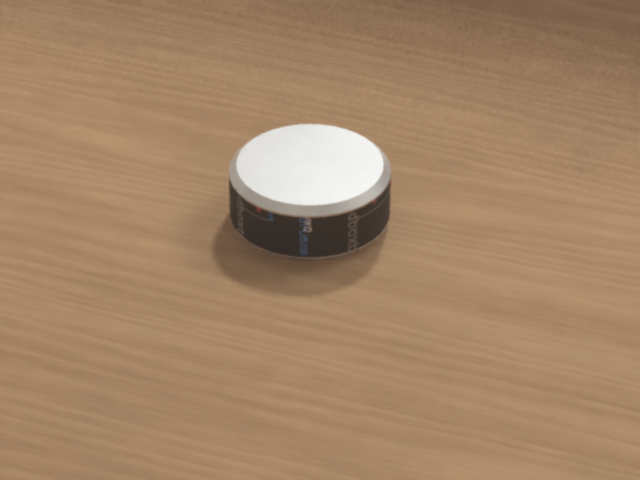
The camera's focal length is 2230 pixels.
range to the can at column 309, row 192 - 1146 mm
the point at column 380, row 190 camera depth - 1154 mm
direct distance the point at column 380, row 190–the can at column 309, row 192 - 37 mm
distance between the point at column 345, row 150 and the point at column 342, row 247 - 58 mm
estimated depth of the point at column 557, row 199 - 1204 mm
